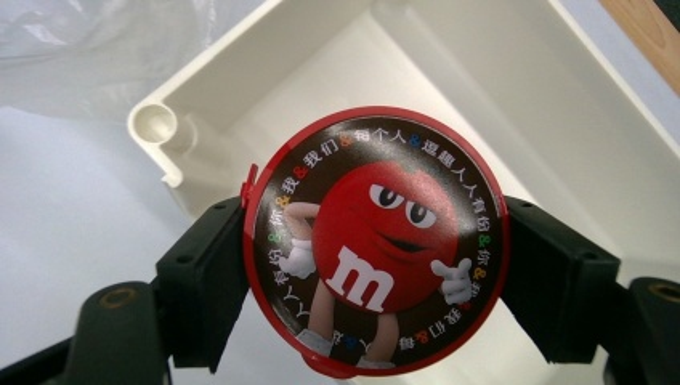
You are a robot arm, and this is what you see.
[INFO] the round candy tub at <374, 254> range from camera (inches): 3.2
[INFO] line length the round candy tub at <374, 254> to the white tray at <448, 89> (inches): 7.9
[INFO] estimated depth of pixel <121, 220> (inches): 8.4
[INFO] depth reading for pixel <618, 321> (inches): 2.5
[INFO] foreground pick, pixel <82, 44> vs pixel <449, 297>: pixel <449, 297>
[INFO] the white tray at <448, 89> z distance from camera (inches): 9.8
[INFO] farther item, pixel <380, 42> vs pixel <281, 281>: pixel <380, 42>
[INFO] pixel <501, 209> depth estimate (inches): 3.2
